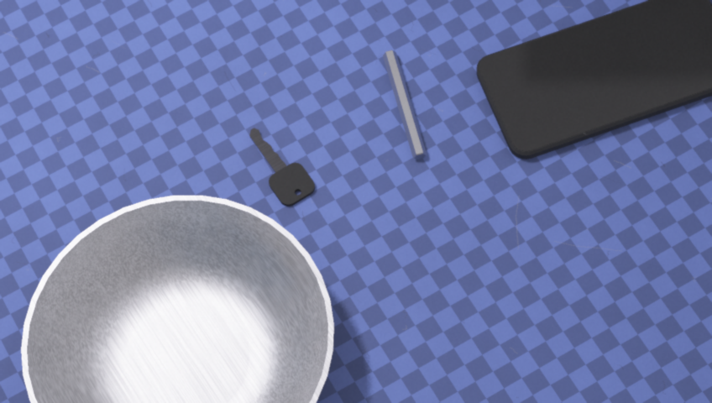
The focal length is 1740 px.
### Straight-line distance, the surface at [178, 388] to the surface at [627, 15], in centimetres? Tell me briefly.
roughly 35.5 cm

### Along the viewing direction, how far away is the surface at [37, 348], in centimetres? Tell me briefly.
Its depth is about 96.8 cm.

### What's the distance to the key at [284, 174] from the camera position, in centimetres? Tell me briefly.
The key at [284, 174] sits about 103.8 cm away.

### Checking: how far is the surface at [97, 81] from the key at [284, 174], in centimetres? Tell me briefly.
~13.6 cm

### distance from camera to the surface at [178, 388], in centimetres? Tell me briefly.
98.2 cm, roughly.

### What is the Euclidean distance between the surface at [80, 128] and the surface at [37, 348], in centimetres? Tell me briefly.
roughly 15.8 cm

### Distance of the surface at [97, 81] from the lens, in centimetres? Tell me briefly.
107.6 cm from the camera.

### Estimate depth: the surface at [561, 88]. (Unit: centimetres) Tell me briefly.
Approximately 104.5 cm.

